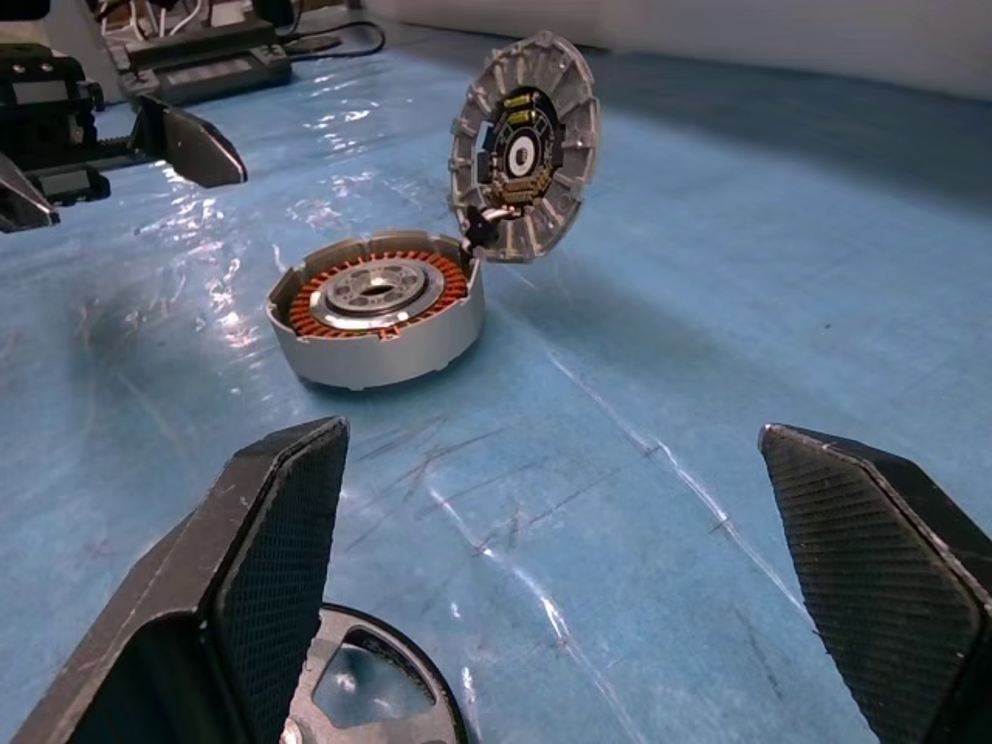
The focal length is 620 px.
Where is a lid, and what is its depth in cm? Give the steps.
Pixel: (524, 130)
Edge pixels: (514, 261), (534, 35)
Span in the image = √((534 - 514)² + (261 - 35)²) = 227 px
Actual span ≈ 8.8 cm
Depth = focal length × actual span / span in the image = 620 × 8.8 / 227 = 24.0 cm
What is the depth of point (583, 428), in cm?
23.2
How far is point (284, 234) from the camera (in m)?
0.410
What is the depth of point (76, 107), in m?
0.262
